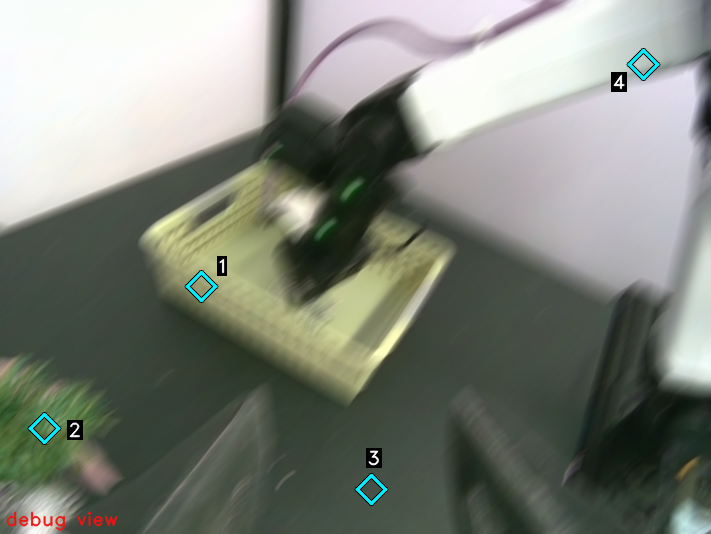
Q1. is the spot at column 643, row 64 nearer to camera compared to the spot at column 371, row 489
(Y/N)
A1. Y

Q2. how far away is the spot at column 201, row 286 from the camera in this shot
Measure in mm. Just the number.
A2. 466

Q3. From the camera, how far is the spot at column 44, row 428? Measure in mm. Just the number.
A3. 204

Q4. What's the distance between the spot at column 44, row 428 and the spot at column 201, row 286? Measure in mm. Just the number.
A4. 269

